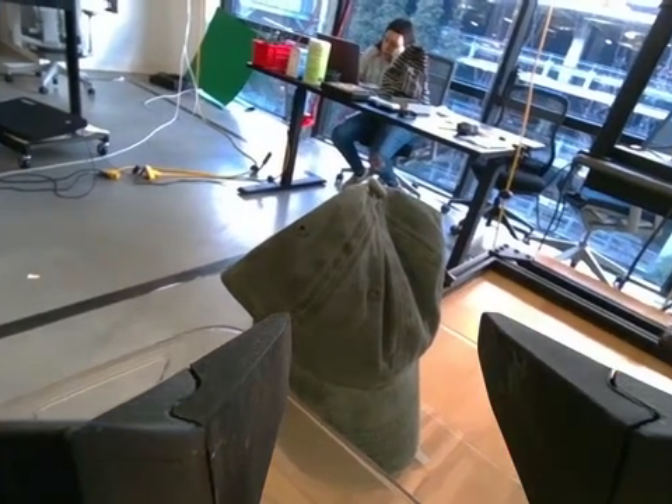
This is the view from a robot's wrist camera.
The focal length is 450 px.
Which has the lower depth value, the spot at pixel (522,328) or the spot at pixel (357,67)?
The spot at pixel (522,328)
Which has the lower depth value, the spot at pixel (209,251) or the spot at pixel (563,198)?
The spot at pixel (209,251)
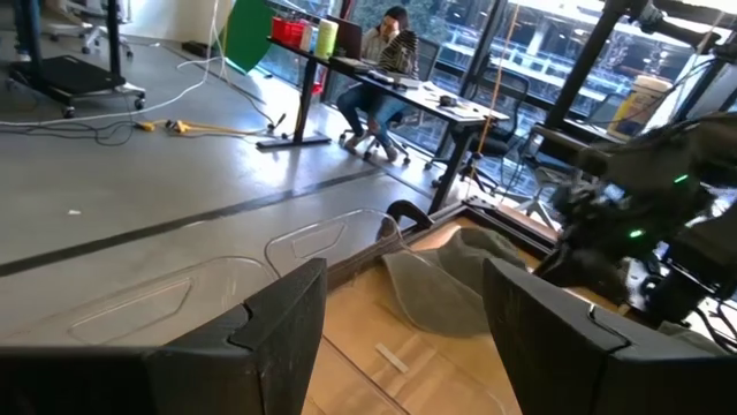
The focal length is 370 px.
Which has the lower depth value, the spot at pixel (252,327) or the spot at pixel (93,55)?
The spot at pixel (252,327)
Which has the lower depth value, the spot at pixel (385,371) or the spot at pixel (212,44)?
The spot at pixel (385,371)
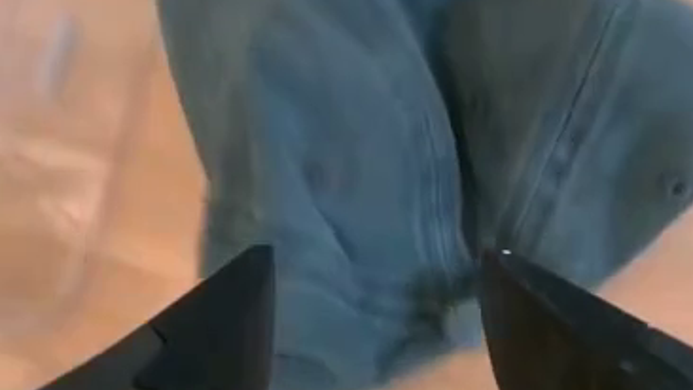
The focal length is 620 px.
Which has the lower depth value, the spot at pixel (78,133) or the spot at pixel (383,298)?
The spot at pixel (383,298)
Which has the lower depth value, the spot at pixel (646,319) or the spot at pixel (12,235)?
The spot at pixel (646,319)
